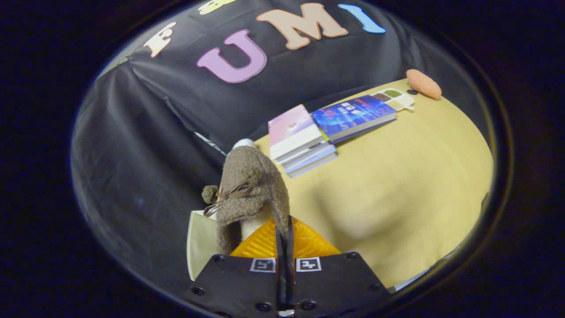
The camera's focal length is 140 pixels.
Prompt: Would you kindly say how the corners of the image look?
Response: Very dark, with heavy vignetting

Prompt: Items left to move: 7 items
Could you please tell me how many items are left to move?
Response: There are 7 items left to move.

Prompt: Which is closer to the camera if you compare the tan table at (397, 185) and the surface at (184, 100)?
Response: I'd say the tan table at (397, 185).

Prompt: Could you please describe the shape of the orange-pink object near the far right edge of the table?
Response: It has a rounded, elongated oval shape.

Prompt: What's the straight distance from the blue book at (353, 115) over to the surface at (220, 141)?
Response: approx 74.4 centimetres

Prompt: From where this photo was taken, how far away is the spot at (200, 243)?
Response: About 29.2 centimetres from the camera.

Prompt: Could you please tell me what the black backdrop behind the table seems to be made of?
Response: It seems to be made of fabric.

